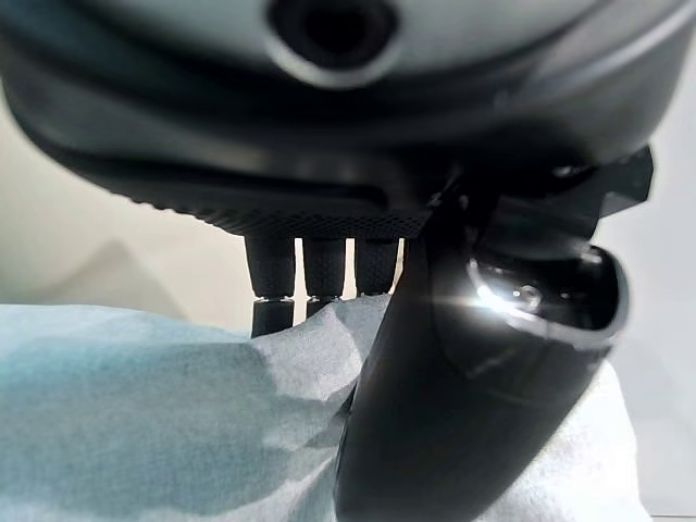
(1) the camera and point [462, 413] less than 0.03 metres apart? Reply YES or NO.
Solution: NO
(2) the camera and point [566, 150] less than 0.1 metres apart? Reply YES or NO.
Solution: YES
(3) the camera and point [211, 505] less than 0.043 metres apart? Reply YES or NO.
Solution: NO
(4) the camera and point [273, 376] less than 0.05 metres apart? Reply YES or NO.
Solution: NO
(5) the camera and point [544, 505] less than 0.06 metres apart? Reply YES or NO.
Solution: NO
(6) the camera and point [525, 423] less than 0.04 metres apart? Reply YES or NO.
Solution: NO
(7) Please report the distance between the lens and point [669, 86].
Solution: 0.060 metres
